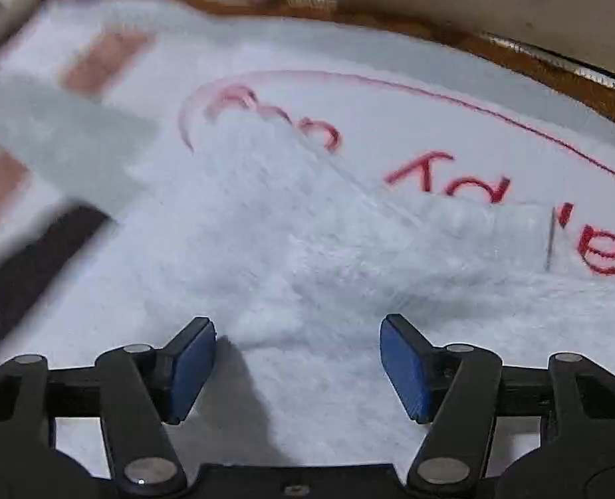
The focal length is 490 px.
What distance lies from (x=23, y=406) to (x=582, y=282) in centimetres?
19.2

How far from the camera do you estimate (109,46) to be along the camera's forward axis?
37.2 cm

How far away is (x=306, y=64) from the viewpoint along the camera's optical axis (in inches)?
11.46

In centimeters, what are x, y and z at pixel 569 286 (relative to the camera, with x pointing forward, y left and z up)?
(17.8, -10.4, -1.6)

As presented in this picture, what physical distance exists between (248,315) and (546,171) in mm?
150

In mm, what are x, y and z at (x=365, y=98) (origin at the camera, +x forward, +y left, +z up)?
(263, -32, 83)

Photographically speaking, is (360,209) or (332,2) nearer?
(360,209)

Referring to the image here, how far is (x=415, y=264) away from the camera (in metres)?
0.179

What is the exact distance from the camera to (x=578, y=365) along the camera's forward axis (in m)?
0.090

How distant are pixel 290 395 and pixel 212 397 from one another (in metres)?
0.031

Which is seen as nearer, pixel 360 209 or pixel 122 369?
pixel 122 369

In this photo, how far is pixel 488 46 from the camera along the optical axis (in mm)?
247

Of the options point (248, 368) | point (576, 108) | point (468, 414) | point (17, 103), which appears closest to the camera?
point (468, 414)

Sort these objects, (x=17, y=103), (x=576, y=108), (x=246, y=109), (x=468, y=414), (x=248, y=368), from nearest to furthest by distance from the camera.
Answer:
1. (x=468, y=414)
2. (x=248, y=368)
3. (x=576, y=108)
4. (x=246, y=109)
5. (x=17, y=103)

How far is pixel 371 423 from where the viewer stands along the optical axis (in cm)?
16.5

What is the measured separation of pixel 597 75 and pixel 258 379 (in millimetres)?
223

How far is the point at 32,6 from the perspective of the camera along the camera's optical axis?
412 mm

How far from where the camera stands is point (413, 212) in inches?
8.37

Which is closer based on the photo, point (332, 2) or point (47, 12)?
point (332, 2)

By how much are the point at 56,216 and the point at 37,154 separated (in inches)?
2.96

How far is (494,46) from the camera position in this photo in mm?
244

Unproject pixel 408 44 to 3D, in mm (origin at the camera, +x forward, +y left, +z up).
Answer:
(278, -62, 123)

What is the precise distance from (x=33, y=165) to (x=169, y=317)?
18.8 cm
